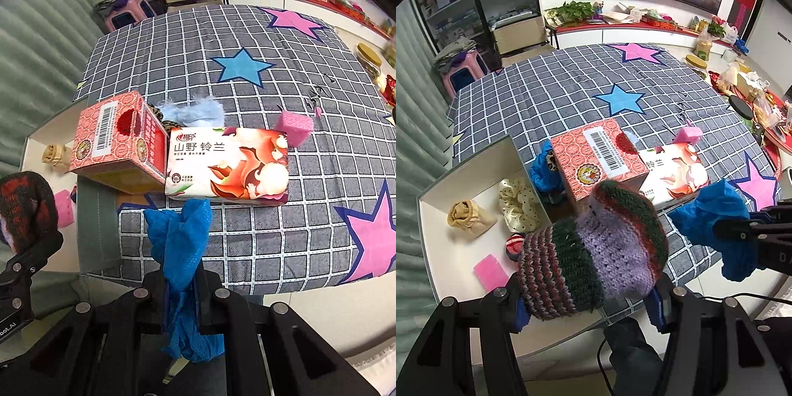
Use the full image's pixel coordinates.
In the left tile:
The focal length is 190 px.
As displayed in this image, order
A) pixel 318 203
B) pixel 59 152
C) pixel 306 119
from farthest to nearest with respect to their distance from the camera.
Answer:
pixel 59 152, pixel 318 203, pixel 306 119

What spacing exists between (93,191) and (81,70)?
117.9cm

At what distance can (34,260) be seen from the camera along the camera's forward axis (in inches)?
3.41

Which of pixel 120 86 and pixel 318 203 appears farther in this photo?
pixel 120 86

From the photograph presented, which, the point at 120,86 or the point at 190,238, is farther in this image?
the point at 120,86

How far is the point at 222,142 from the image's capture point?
0.719ft

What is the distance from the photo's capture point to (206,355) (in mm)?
84

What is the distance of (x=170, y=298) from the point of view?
0.090 m

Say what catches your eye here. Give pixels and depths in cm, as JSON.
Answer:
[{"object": "pink sponge", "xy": [296, 125], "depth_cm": 20.4}, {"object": "crumpled blue cloth", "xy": [179, 240], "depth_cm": 10.2}, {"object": "pale blue fluffy cloth", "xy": [195, 112], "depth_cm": 26.7}, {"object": "tablecloth", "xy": [271, 76], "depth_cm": 29.2}, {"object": "red tissue box", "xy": [118, 142], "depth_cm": 14.9}, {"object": "white tissue pack", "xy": [228, 164], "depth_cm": 21.3}]

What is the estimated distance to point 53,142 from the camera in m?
0.328

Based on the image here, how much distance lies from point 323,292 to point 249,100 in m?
0.882

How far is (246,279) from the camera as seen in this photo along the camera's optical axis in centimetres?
24.0

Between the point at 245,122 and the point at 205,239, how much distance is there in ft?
0.810

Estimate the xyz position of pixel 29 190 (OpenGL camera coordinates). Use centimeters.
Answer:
(-11.2, 0.7, -8.8)

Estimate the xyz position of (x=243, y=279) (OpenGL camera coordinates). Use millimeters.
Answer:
(65, -114, -241)

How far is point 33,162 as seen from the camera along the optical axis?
0.288 m

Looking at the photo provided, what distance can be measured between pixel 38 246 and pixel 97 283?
3.226 feet

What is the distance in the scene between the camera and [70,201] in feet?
1.027
